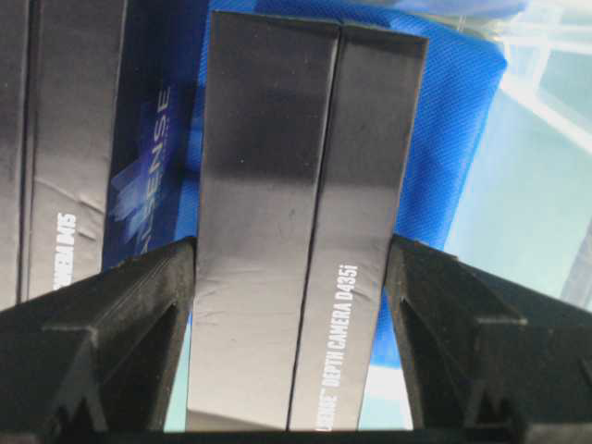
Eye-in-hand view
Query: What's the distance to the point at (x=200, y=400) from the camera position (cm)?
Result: approximately 17.2 centimeters
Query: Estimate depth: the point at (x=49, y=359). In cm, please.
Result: approximately 8.5 centimeters
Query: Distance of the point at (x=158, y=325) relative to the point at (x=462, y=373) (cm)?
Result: approximately 6.6 centimeters
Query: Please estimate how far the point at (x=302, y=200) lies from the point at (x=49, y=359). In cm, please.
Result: approximately 7.6 centimeters
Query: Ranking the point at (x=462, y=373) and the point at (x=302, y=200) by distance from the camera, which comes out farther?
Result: the point at (x=302, y=200)
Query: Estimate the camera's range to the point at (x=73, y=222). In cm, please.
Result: approximately 16.5 centimeters
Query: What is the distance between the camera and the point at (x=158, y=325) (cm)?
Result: approximately 13.3 centimeters
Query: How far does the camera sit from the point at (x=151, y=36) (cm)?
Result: approximately 16.6 centimeters
